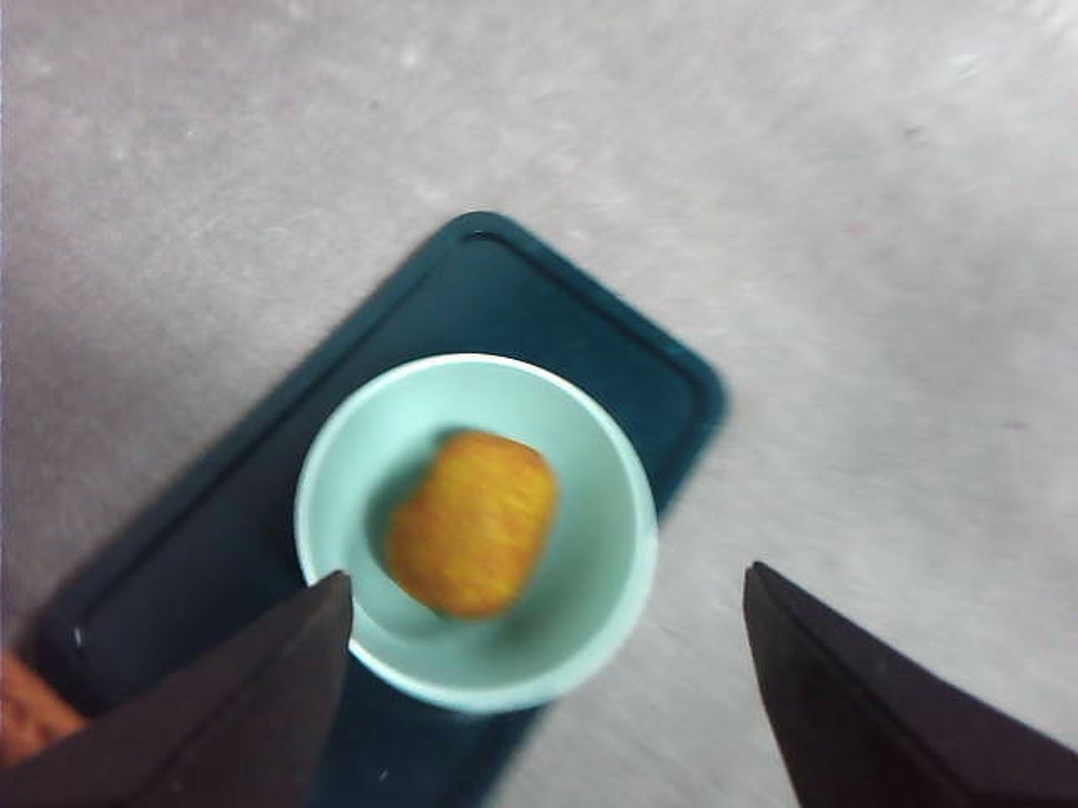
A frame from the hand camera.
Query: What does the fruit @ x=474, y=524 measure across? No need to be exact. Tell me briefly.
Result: The fruit @ x=474, y=524 has a width of 5 centimeters.
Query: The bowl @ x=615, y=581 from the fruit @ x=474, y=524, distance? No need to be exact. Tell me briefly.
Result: The bowl @ x=615, y=581 and the fruit @ x=474, y=524 sit about 5 centimeters from each other.
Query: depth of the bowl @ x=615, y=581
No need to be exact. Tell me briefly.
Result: Seen from the camera, the bowl @ x=615, y=581 lies at a depth of 28 centimeters.
